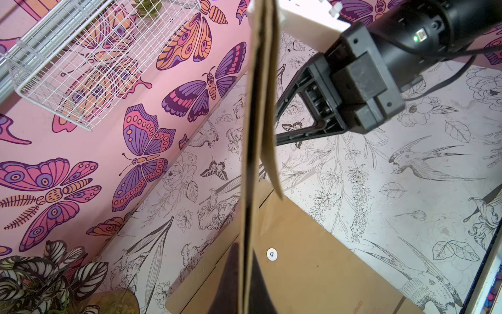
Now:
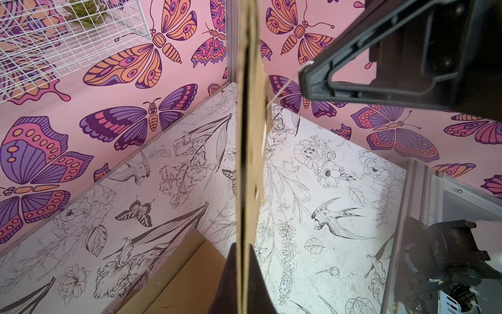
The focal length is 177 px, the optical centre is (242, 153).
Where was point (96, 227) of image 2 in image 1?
[189, 182]
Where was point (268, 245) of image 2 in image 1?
[337, 191]
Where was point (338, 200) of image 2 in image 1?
[428, 138]
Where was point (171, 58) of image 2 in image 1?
[217, 21]
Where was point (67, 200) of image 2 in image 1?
[166, 165]
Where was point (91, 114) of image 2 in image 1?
[167, 95]
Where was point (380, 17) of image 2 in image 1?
moved
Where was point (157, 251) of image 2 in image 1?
[235, 198]
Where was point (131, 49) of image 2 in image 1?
[183, 25]
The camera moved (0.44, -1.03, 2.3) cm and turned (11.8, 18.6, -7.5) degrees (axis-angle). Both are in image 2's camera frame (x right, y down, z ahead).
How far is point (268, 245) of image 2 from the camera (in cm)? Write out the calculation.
Match in image 1: (337, 191)
Lens distortion: small, but non-square pixels can throw off triangulation
Depth ≈ 42.0 cm
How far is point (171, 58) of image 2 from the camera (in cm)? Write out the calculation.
Match in image 1: (217, 21)
Lens distortion: small, but non-square pixels can throw off triangulation
Depth ≈ 53.5 cm
